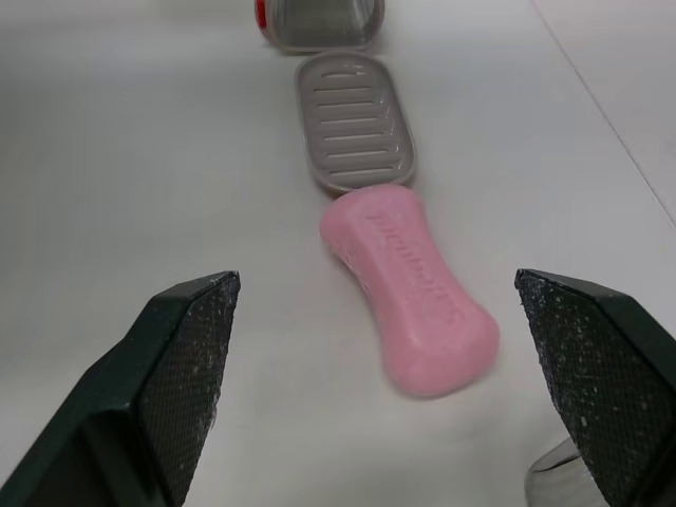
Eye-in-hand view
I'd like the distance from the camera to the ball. No ball in view
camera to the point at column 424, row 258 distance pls 152 mm
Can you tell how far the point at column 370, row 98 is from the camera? 220 mm
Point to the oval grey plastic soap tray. column 356, row 120
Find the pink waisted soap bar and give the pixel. column 411, row 288
